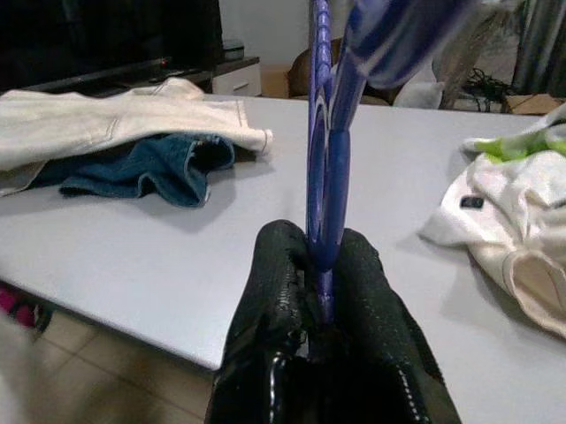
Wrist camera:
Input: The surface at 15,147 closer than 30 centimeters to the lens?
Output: No.
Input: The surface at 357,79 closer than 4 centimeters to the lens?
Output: No.
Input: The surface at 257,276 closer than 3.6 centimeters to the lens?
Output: No.
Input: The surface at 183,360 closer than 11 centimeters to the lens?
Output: No.
